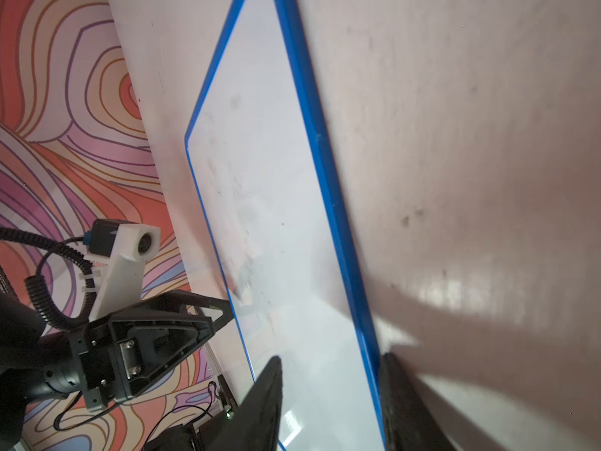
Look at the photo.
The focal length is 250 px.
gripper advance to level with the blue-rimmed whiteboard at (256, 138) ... 3.0 inches
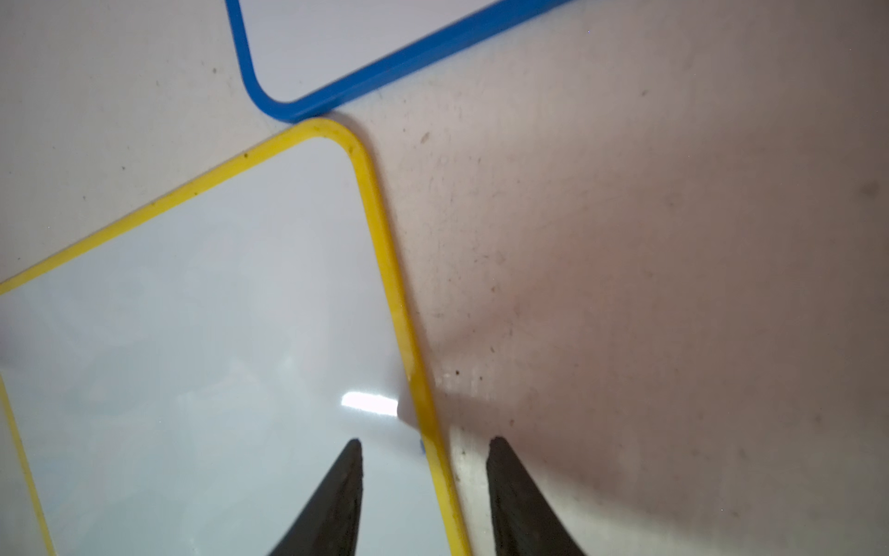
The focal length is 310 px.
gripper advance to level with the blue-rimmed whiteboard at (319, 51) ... 2.8 inches
